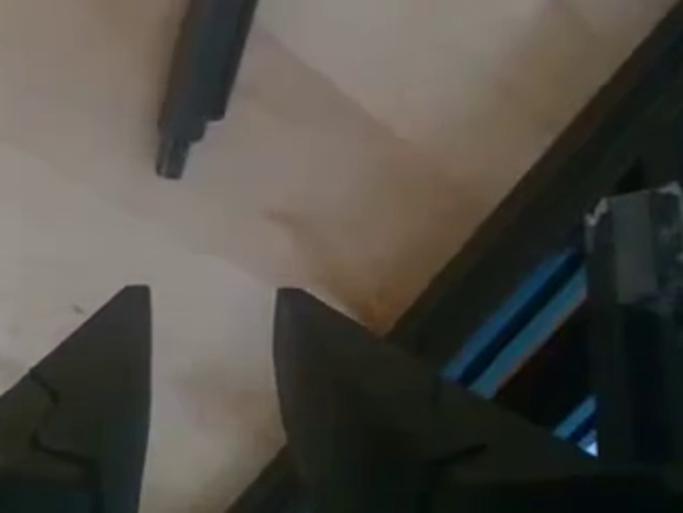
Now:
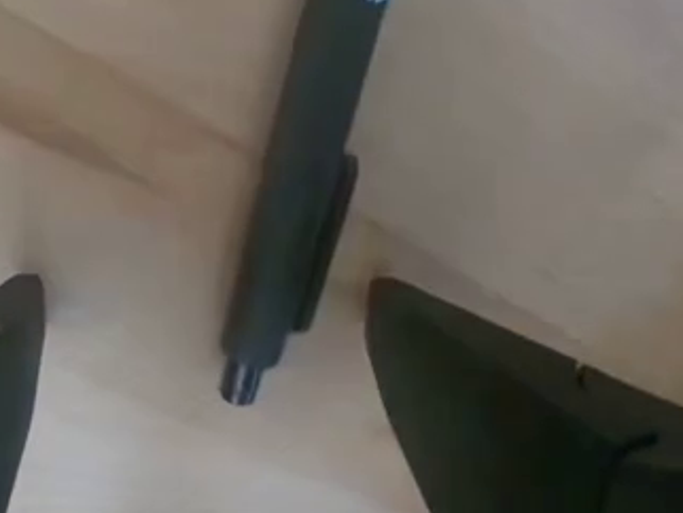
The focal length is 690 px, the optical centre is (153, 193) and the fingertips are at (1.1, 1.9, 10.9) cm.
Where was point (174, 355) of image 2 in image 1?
[116, 143]
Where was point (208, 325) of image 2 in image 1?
[146, 114]
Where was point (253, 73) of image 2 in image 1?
out of view
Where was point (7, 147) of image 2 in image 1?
out of view
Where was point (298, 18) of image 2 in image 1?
out of view
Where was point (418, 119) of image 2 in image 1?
out of view
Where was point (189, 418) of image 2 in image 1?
[126, 199]
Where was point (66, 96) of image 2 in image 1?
out of view
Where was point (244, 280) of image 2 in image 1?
[175, 75]
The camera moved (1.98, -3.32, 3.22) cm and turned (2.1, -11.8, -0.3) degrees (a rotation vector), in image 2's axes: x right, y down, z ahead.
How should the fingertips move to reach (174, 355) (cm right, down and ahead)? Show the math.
Same point in image 1: (116, 143)
Lens distortion: small
Corrected for the turn = (116, 143) rotated by (-2.1, 11.8, 0.3) degrees = (259, 168)
Disparity in y = 168 - 355 = -187 px
Pixels from centre = 168 - 193 = -25 px
Depth = (focal length * move down - pixels from centre * move ahead) / disparity = (690 * (-3.32) - (-25) * 3.22) / (-187) = (-2290.8 - (-80.5)) / (-187) = -2210.3 / (-187) = 11.8 cm
Right of the camera = (x - centre x) * depth / focal length = (174 - 153) * 11.8 / 690 = 0.4 cm
Down from the camera = (y - centre y) * depth / focal length = (355 - 193) * 11.8 / 690 = 2.8 cm
Offset = (right, down, depth) - fingertips = (0.4, 2.8, 11.8) - (1.1, 1.9, 10.9) = (-0.7, 0.9, 0.9) cm
Is that point where the fingertips would close? maybe
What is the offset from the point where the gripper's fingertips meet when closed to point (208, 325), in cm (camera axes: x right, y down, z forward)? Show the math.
Same point in image 1: (146, 114)
Lens distortion: small
Corrected for the turn = (146, 114) rotated by (-2.1, 11.8, 0.3) degrees = (290, 139)
Disparity in y = 139 - 325 = -186 px
Pixels from centre = 139 - 193 = -54 px
Depth = (focal length * move down - pixels from centre * move ahead) / disparity = (690 * (-3.32) - (-54) * 3.22) / (-186) = (-2290.8 - (-173.88)) / (-186) = -2116.92 / (-186) = 11.4 cm
Right of the camera = (x - centre x) * depth / focal length = (208 - 153) * 11.4 / 690 = 0.9 cm
Down from the camera = (y - centre y) * depth / focal length = (325 - 193) * 11.4 / 690 = 2.2 cm
Offset = (right, down, depth) - fingertips = (0.9, 2.2, 11.4) - (1.1, 1.9, 10.9) = (-0.2, 0.3, 0.5) cm
Is that point where the fingertips would close? yes
